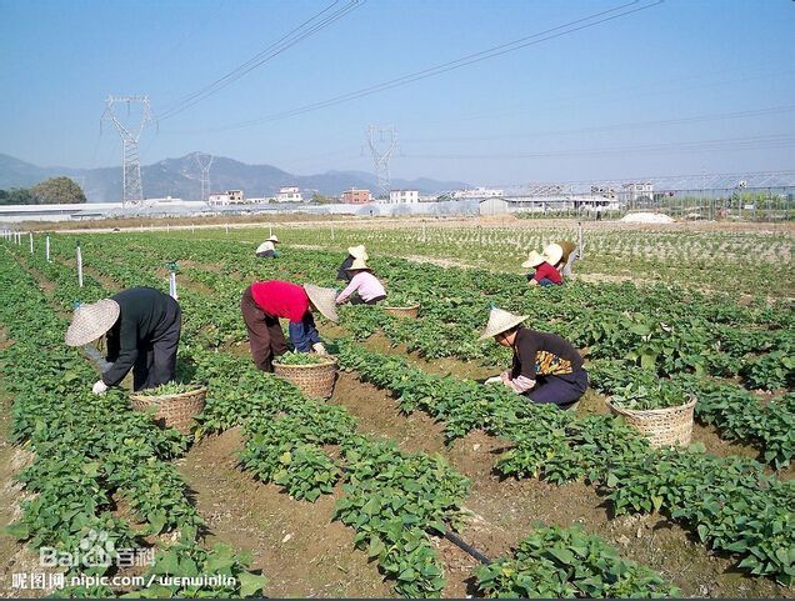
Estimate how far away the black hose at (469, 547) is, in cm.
459.0
